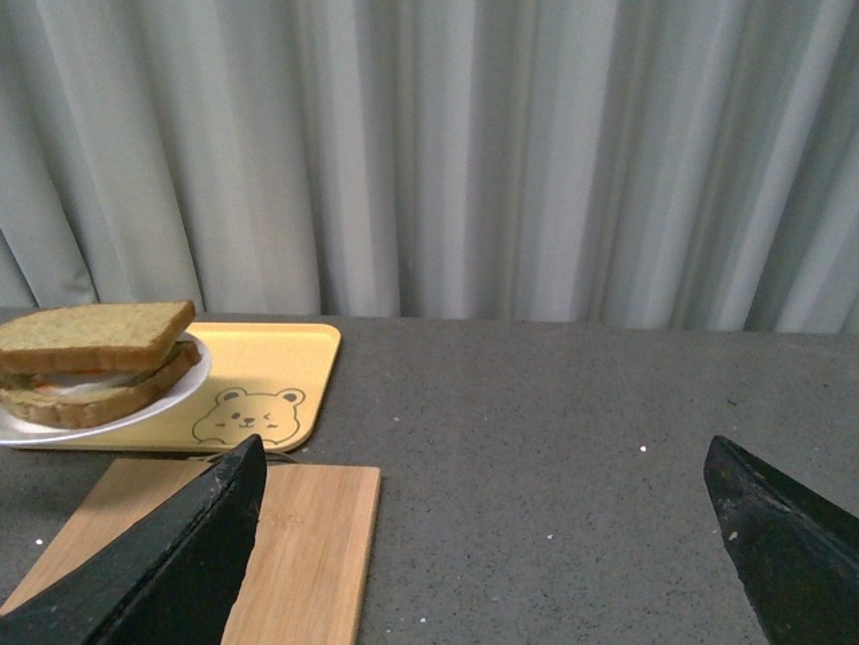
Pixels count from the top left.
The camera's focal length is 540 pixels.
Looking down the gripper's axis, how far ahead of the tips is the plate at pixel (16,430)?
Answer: Approx. 226 mm.
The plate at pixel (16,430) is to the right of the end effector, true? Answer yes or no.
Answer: No
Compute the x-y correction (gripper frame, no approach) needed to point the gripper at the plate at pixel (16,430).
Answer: 316 mm left, 193 mm down.
